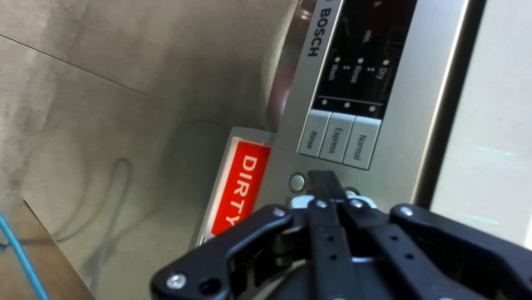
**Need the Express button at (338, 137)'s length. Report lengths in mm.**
30 mm

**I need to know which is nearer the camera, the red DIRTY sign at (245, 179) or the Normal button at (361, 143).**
The Normal button

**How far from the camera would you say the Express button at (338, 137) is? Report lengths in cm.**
18.5 cm

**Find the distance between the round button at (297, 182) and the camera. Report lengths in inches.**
7.6 in

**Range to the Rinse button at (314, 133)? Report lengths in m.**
0.194 m

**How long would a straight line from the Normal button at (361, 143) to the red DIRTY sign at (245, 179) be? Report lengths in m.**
0.093 m

